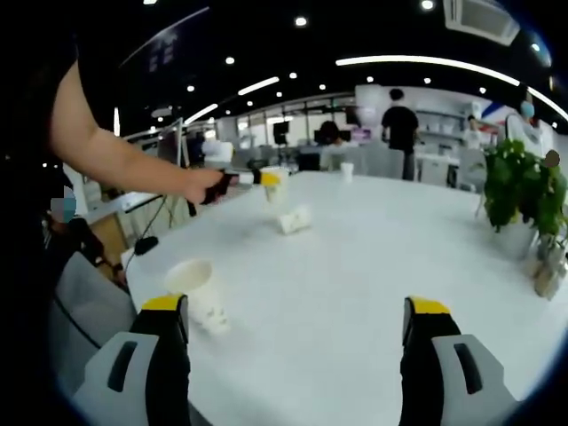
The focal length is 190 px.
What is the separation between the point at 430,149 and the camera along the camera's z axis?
137.71 inches

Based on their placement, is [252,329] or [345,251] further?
[345,251]

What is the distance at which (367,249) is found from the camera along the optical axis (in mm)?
400

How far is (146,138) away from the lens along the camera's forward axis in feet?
14.253

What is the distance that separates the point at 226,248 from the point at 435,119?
5.162m

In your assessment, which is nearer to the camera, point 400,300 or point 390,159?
point 400,300

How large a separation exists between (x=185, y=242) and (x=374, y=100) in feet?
17.228

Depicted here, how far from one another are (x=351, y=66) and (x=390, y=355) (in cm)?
504.0

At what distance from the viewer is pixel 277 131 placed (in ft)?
15.299

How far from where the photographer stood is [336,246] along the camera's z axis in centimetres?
43.0

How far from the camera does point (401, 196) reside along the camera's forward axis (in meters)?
0.708

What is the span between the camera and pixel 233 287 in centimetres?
32.5

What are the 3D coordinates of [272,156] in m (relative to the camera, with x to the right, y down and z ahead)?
(-0.672, -1.822, 5.625)

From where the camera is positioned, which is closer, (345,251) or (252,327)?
(252,327)

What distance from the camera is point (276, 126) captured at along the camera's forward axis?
15.178 feet

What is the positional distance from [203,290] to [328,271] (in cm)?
24.0

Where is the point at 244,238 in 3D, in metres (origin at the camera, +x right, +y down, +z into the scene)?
(-0.135, 0.063, 0.502)

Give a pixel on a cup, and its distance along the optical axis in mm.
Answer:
[197, 295], 184 mm
